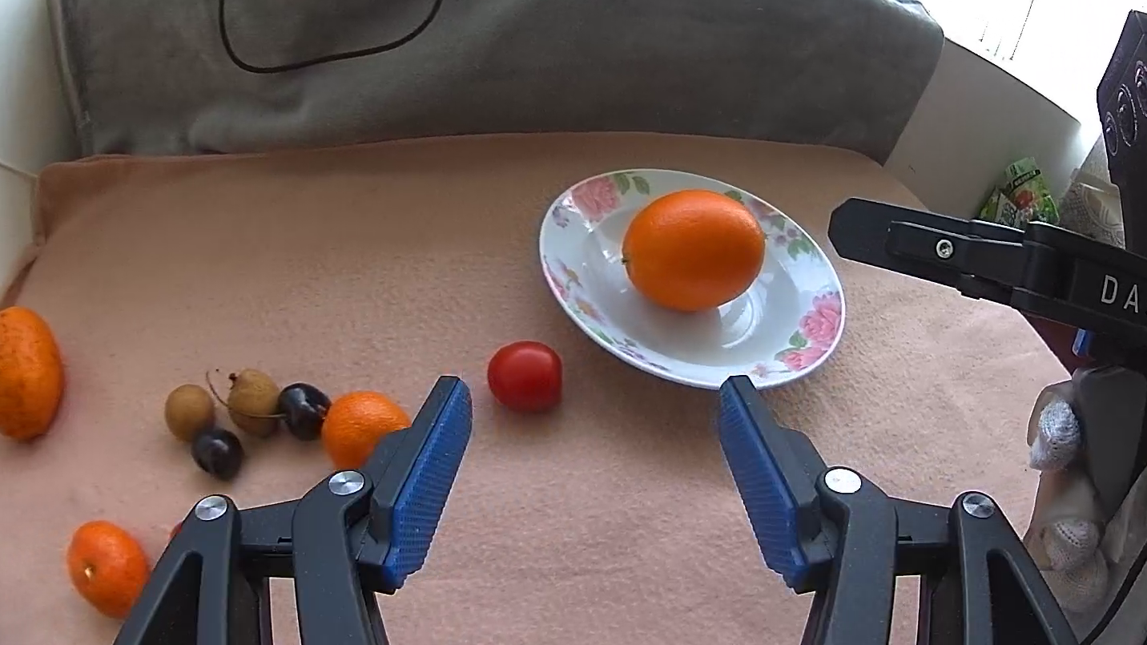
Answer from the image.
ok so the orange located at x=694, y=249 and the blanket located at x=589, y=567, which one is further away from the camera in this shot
The orange.
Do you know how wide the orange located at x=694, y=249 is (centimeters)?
Around 7.4 centimeters.
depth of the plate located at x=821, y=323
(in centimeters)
Around 25.1 centimeters.
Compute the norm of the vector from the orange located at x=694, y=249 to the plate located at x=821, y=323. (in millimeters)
Around 85 millimeters.
